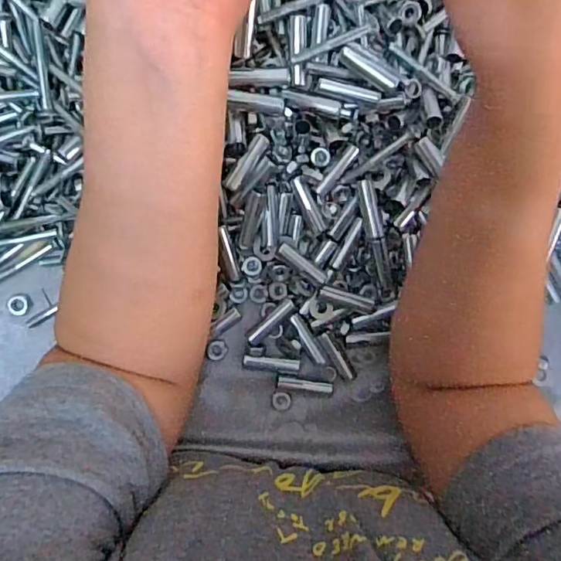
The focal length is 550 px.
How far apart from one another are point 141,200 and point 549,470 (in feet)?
0.772

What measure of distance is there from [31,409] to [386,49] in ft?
0.926

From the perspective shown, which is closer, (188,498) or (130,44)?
(130,44)

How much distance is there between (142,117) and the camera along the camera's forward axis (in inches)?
8.34

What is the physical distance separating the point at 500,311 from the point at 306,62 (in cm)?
18.1

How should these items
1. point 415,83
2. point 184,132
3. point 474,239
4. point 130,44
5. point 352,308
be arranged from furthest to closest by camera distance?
point 352,308, point 415,83, point 474,239, point 184,132, point 130,44

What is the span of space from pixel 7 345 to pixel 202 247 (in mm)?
175

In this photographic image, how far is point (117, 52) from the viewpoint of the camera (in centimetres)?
20.0

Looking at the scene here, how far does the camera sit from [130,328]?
27.4 cm

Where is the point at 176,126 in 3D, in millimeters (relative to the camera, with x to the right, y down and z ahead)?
(-41, -60, 215)

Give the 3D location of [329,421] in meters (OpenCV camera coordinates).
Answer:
(0.034, 0.098, 0.383)

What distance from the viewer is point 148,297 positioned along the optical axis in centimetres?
26.5

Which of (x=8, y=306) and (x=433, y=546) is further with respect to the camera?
(x=8, y=306)

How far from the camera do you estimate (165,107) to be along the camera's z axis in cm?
20.9

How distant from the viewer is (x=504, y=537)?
26.5 centimetres

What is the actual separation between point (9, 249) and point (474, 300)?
28.7 centimetres

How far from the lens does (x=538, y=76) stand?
0.199 m

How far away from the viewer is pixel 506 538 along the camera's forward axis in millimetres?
264

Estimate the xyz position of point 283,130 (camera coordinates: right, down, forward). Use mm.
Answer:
(2, -96, 352)

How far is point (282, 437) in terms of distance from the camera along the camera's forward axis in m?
0.378

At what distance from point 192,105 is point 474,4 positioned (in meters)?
0.107

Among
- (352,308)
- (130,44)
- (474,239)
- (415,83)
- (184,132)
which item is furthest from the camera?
(352,308)

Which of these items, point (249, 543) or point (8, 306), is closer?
point (249, 543)
